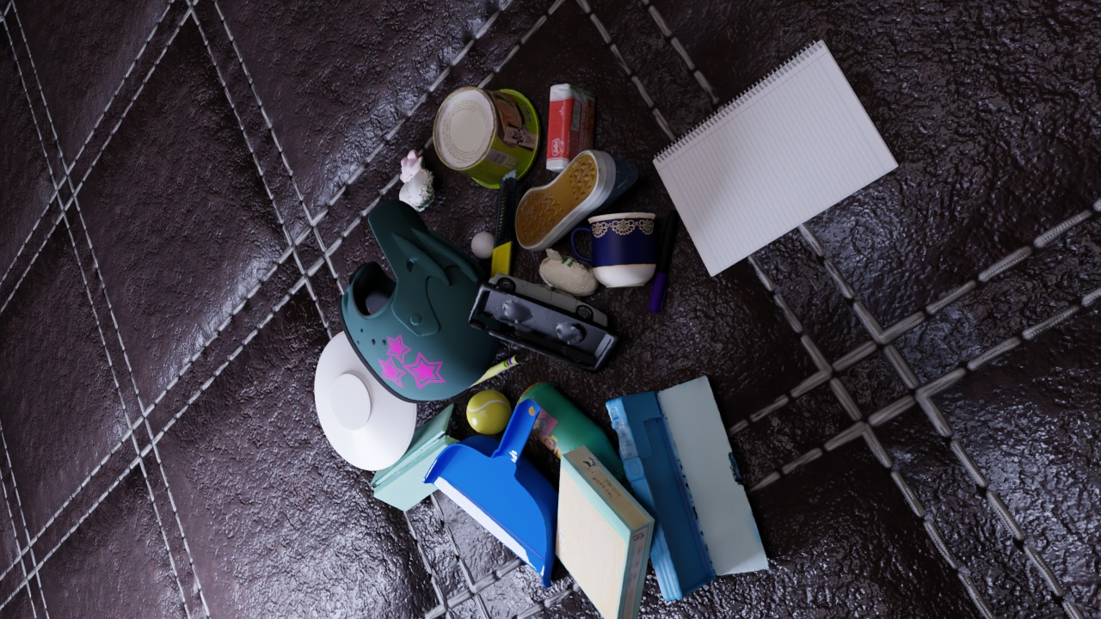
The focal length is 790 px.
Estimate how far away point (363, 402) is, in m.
1.230
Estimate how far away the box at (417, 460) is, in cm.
124.9
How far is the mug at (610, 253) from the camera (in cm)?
101.6
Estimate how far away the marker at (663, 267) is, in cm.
101.7
